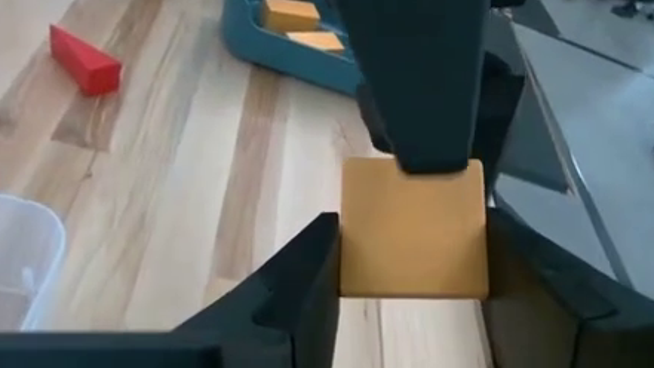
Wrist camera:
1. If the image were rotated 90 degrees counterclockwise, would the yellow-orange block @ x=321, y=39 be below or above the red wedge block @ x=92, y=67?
above
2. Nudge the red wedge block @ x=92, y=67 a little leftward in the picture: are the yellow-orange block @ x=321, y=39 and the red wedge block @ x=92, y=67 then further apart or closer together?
further apart
